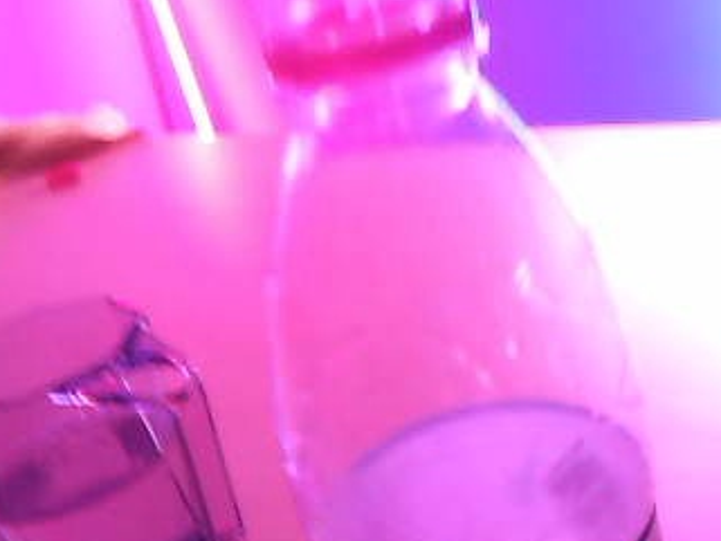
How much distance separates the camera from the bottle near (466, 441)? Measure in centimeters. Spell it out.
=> Sixteen centimetres
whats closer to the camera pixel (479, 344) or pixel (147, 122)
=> Pixel (479, 344)
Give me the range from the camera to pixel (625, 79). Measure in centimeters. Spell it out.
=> Two hundred centimetres
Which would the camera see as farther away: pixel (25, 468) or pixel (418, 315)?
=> Pixel (25, 468)
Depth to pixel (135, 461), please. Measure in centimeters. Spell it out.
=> Thirty-five centimetres
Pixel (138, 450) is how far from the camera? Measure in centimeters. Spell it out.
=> Thirty-five centimetres
